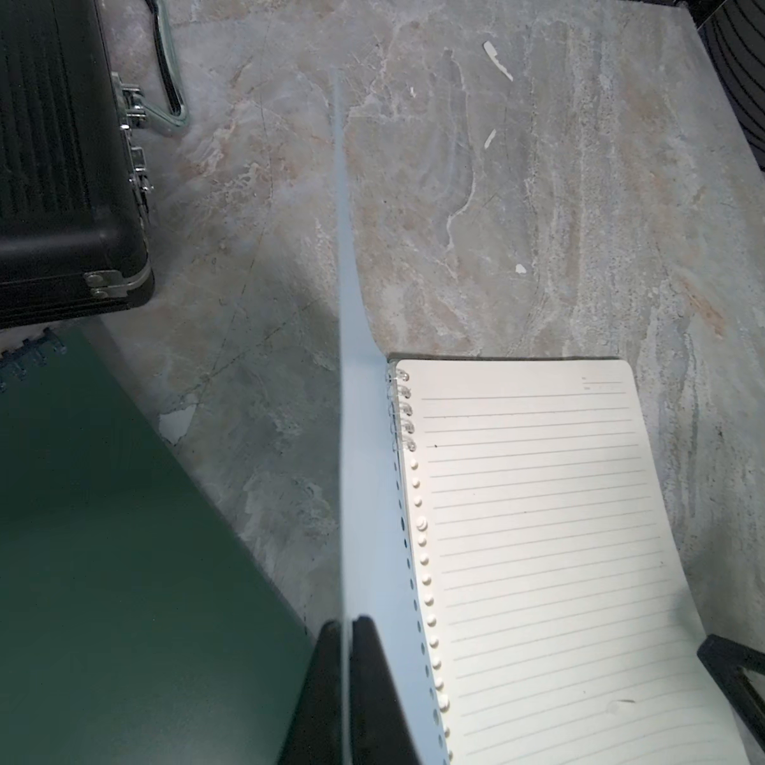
> Need the left-right offset of the beige notebook at x=561, y=619 wrt the fingertips.
From here, 121 millimetres to the right.
> if the hand moves 200 millimetres straight ahead, does it still fall short of the beige notebook at x=561, y=619
(Y/N)
N.
> Left or right of the gripper: the dark green notebook at x=9, y=598?
For the dark green notebook at x=9, y=598, it's left.
